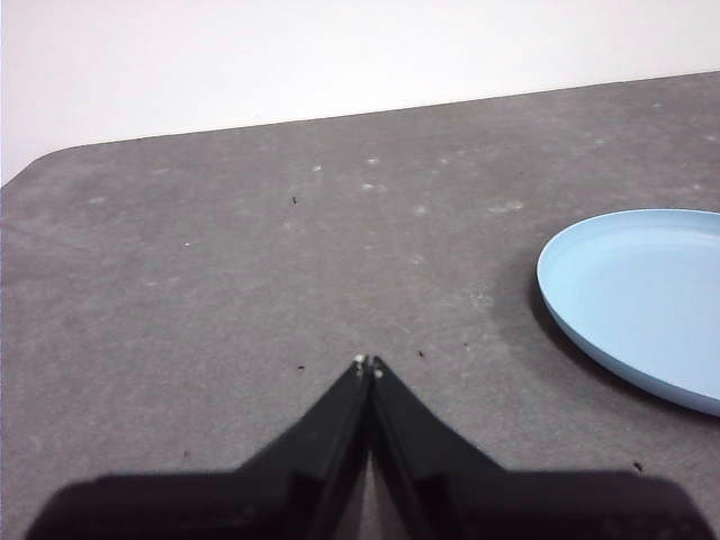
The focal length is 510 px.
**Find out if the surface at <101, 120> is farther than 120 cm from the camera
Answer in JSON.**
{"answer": false}

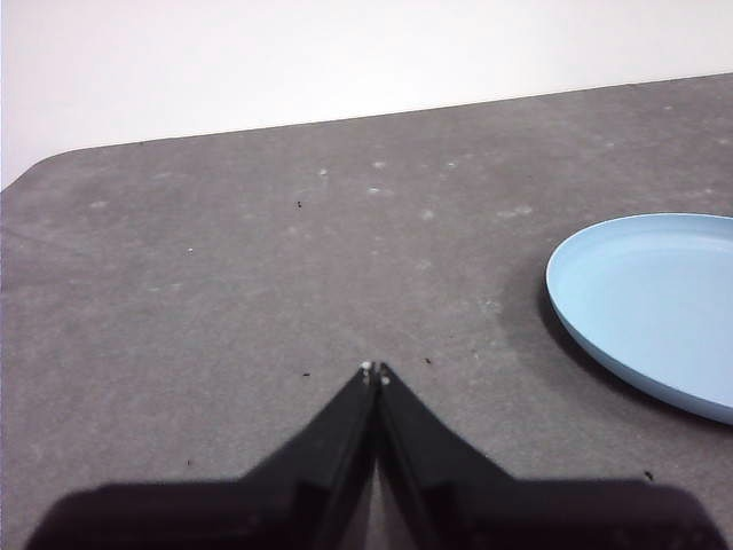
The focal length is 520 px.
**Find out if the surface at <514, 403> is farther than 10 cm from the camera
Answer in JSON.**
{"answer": true}

